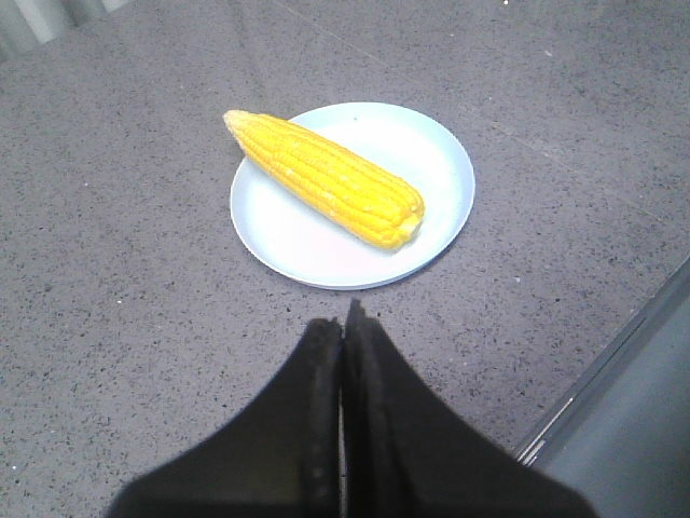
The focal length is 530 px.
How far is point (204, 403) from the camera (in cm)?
32.6
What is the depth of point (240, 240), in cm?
40.1
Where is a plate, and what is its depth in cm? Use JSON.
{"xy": [286, 234], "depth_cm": 39.3}
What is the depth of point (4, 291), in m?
0.395
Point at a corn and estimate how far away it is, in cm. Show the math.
Position in the image: (356, 193)
Edges: (302, 200), (337, 144)
Size in pixels = sqrt((337 - 302)**2 + (200 - 144)**2) = 66 px
True size ~ 4.9 cm
Distance = focal length * true size / size in pixels = 530 * 4.9 / 66 = 39.3 cm
